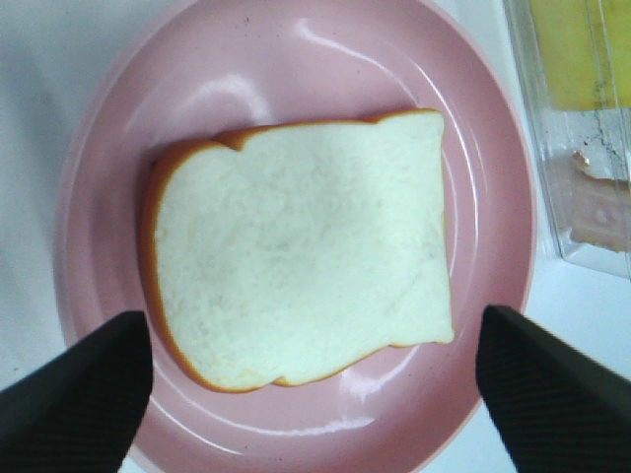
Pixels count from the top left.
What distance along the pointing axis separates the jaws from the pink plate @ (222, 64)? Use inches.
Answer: 3.4
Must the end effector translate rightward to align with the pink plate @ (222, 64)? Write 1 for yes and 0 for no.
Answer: 0
